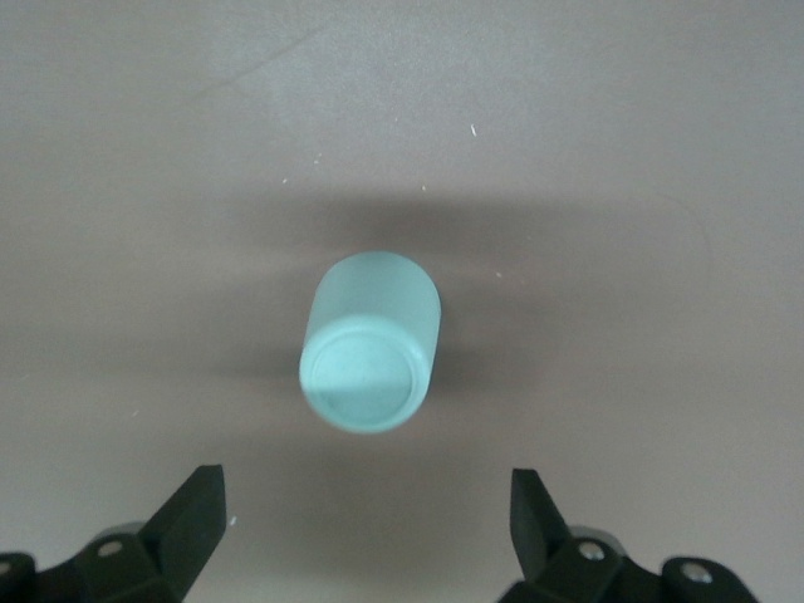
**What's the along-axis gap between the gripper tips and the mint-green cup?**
about 2.0 inches

